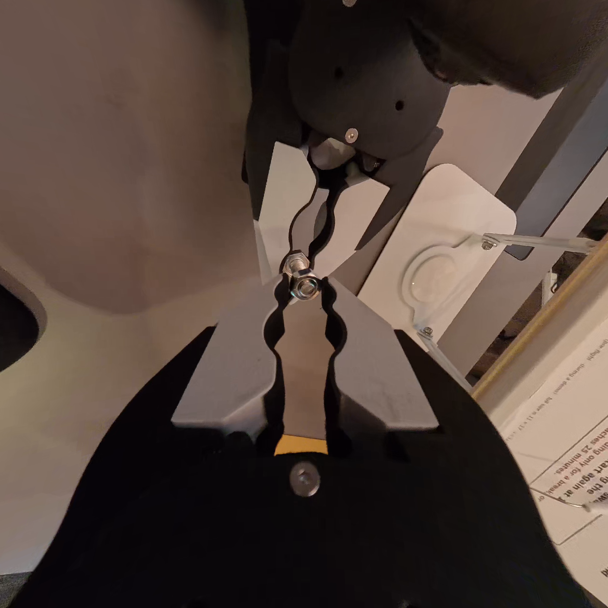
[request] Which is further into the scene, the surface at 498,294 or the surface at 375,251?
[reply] The surface at 498,294 sits farther back.
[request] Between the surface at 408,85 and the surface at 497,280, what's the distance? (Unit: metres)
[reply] About 0.356 metres.
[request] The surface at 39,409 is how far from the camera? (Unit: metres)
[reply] I'd say 0.274 metres.
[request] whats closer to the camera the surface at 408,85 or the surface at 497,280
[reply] The surface at 408,85 is the nearer one.
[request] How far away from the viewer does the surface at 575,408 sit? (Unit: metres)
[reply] Its depth is about 0.170 metres.
